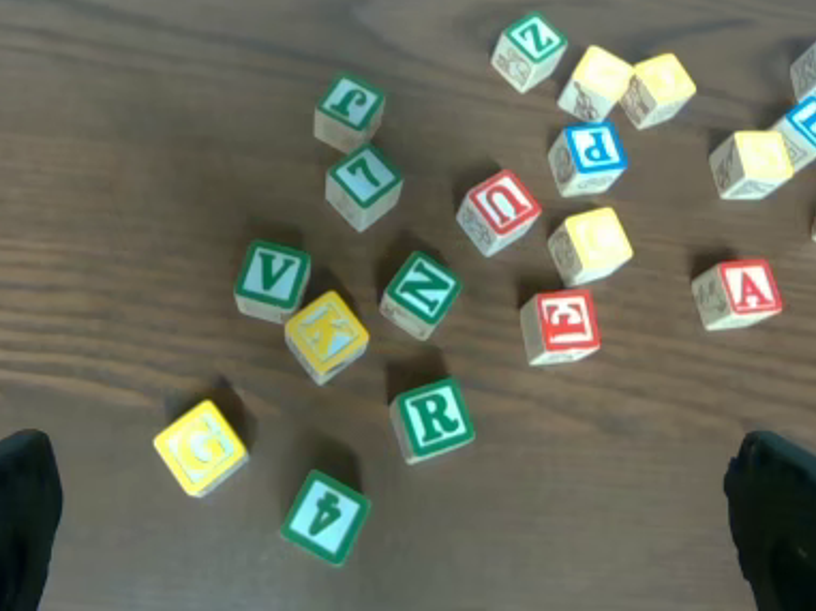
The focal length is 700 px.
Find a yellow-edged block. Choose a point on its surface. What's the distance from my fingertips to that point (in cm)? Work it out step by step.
Where the fingertips would meet: at (381, 472), depth ≈ 9.5 cm
Yellow-edged block: at (200, 446), depth ≈ 30.4 cm
Forward = object depth - fingertip depth = 30.4 - 9.5 = 20.9 cm
Right of the fingertips ≈ -8.1 cm
Down from the fingertips ≈ 6.3 cm
Distance = √(forward² + right² + down²) = √(20.9² + (-8.1)² + 6.3²) = 23.3 cm
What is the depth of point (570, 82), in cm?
41.1
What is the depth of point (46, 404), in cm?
33.1
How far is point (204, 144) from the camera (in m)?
0.396
